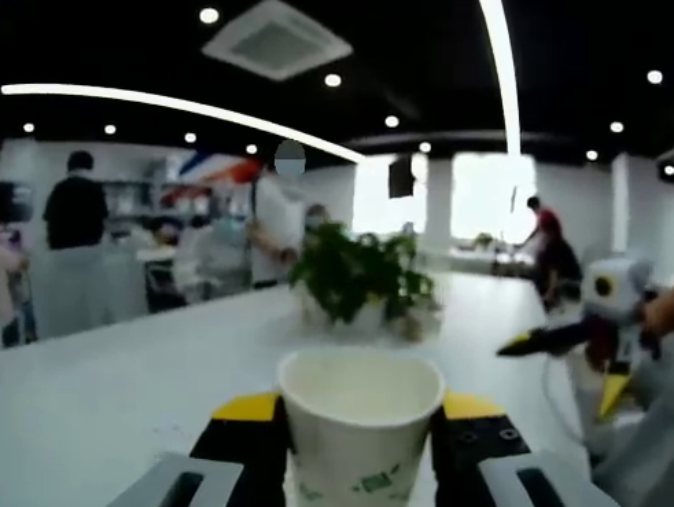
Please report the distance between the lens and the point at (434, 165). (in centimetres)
Looks like 539.4 centimetres.
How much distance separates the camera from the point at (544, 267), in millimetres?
Its depth is about 2536 millimetres.
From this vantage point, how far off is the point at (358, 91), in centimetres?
The camera is 351.3 centimetres from the point at (358, 91).
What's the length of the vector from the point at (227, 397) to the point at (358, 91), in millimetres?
Around 3944 millimetres, point to point.
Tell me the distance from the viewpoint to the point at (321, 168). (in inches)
The point at (321, 168) sits about 253.2 inches away.
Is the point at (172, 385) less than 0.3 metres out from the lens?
nope
